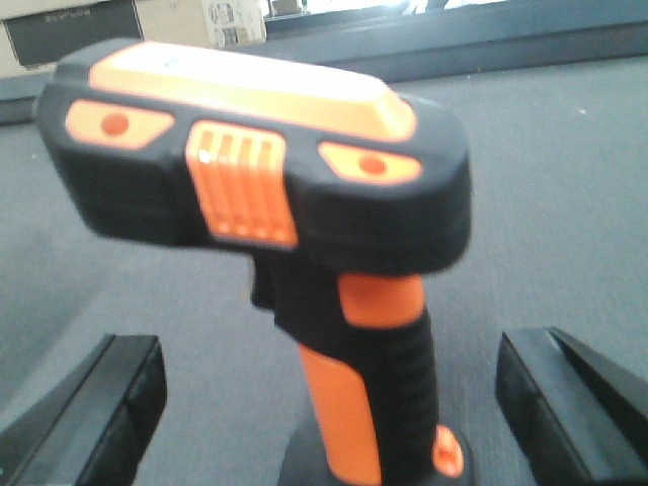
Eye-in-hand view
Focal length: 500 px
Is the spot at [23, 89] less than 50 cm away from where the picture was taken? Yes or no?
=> No
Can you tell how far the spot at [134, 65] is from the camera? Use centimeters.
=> Maybe 11.6 cm.
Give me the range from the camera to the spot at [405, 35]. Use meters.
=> Estimated at 0.664 m.
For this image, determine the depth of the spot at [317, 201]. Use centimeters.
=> 10.2 cm.
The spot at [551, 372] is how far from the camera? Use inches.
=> The camera is 3.7 in from the spot at [551, 372].
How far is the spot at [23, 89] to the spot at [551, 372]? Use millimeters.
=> My estimate is 919 mm.
